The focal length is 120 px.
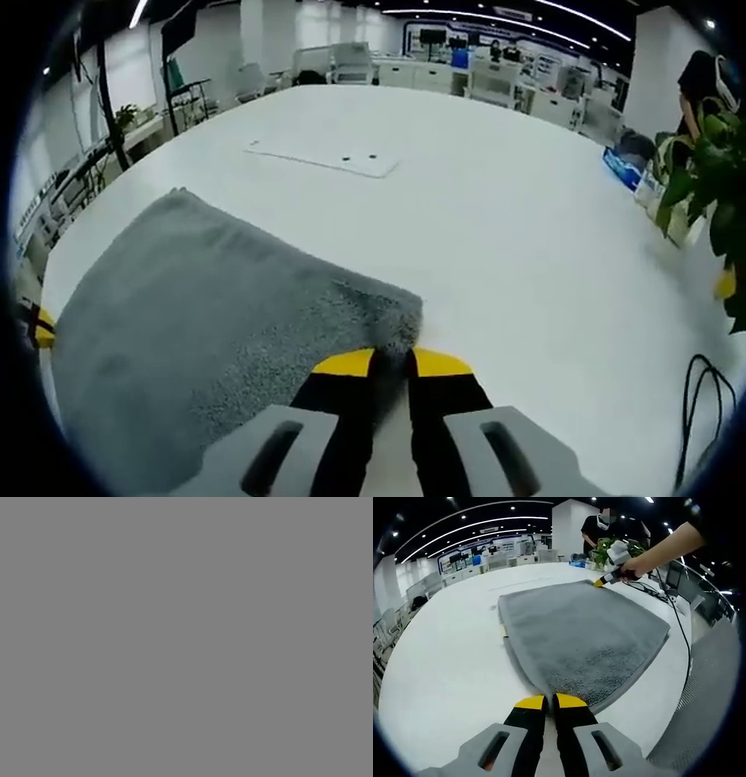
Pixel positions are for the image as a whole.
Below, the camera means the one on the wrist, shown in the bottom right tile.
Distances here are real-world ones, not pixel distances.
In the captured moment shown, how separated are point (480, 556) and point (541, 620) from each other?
11.373 feet

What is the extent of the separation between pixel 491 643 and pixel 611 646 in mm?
191

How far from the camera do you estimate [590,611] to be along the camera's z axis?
0.260m

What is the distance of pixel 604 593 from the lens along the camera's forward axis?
353mm

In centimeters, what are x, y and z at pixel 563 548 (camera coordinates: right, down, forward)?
(20.4, -251.8, 277.8)

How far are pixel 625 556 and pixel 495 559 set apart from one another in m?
2.735

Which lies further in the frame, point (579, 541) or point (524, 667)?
point (579, 541)

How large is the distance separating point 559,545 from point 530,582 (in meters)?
3.463

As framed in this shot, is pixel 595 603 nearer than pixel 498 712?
No

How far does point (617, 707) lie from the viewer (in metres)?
0.113

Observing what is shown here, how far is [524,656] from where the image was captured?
15.6 centimetres

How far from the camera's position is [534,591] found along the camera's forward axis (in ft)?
1.097

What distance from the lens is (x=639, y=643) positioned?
18.2 cm

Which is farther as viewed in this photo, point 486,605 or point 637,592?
point 637,592

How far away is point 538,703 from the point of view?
0.089 m

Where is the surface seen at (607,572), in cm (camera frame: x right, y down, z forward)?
(38.5, -49.5, 76.9)

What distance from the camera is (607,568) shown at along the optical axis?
73.2cm
